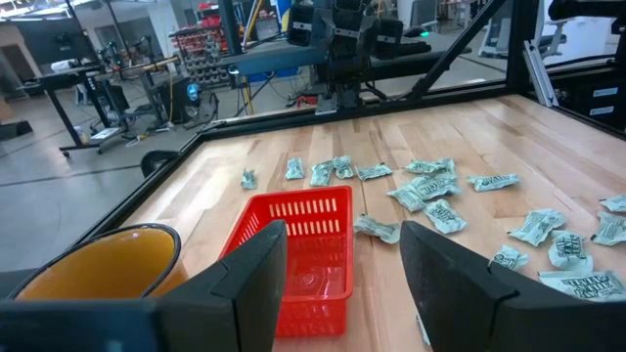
fingertip plane to the red basket @ 309,224 = 16.8 cm
the red basket @ 309,224 sideways correction = 1.7 cm left
